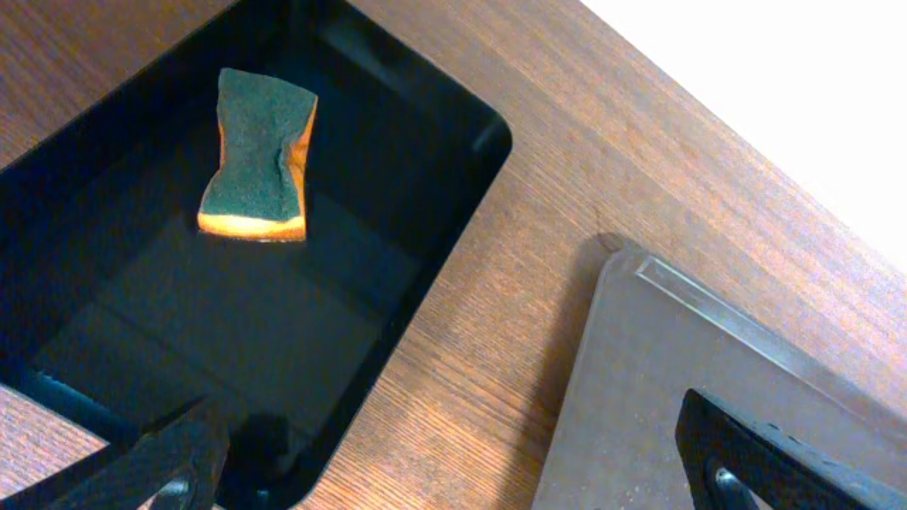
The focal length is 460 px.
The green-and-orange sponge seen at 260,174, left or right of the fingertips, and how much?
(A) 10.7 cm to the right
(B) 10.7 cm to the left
(B)
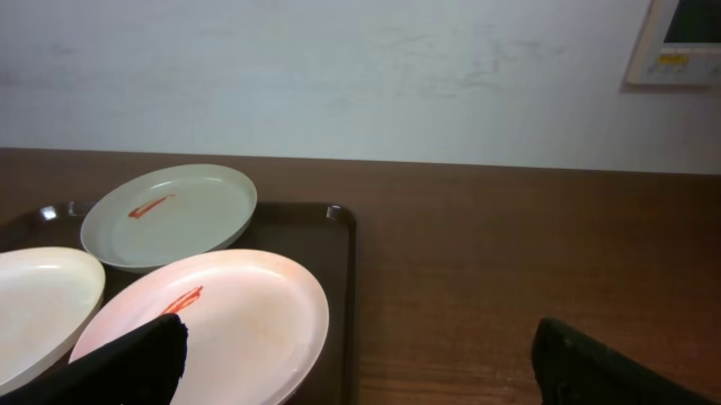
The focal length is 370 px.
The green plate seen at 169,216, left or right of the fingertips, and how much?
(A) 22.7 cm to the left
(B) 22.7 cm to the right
(A)
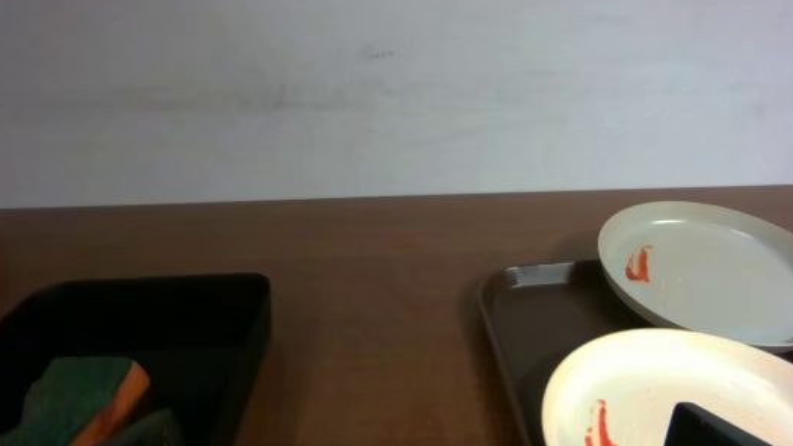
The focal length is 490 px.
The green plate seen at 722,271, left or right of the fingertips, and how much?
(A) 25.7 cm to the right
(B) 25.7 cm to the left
(A)
